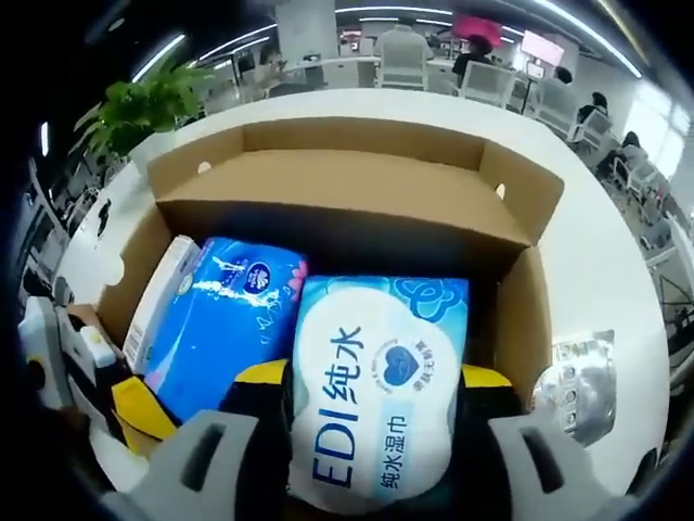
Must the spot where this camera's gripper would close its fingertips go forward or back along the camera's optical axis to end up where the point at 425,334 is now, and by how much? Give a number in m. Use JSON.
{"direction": "back", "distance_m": 0.044}

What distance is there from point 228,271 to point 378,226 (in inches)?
3.72

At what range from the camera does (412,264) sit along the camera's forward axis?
0.403 ft

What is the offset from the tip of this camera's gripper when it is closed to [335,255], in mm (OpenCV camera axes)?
(-29, -61, 4)

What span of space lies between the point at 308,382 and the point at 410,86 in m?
2.507

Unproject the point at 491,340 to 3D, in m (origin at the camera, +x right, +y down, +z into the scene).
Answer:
(0.069, 0.042, 0.107)

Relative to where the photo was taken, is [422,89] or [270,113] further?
[422,89]

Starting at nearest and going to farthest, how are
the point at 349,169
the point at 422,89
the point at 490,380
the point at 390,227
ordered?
the point at 490,380 → the point at 390,227 → the point at 349,169 → the point at 422,89

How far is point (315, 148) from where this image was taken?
227 mm

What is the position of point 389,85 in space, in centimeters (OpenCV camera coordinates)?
(24.3, -180.2, 176.3)

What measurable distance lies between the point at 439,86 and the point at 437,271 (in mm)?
2564

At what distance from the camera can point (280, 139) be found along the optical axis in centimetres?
22.8

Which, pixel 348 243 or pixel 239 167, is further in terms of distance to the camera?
pixel 239 167

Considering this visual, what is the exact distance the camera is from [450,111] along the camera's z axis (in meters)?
0.460

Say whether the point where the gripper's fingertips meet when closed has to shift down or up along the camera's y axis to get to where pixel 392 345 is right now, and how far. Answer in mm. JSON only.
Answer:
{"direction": "up", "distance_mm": 25}

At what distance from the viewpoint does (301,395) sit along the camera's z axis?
7.8cm

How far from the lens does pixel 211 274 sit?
12.1 cm

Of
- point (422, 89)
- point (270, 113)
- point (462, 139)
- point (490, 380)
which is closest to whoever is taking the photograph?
point (490, 380)

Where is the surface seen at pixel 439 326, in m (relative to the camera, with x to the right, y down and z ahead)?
(0.030, 0.025, 0.087)

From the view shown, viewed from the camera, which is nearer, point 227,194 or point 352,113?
point 227,194

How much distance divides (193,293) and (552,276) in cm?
31.6

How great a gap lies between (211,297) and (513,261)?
171 mm

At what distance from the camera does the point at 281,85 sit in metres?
1.920

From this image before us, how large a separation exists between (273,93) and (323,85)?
607 mm

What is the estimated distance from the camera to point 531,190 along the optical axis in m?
0.098

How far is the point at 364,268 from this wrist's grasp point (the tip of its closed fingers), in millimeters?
55

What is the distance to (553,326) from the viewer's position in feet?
0.501
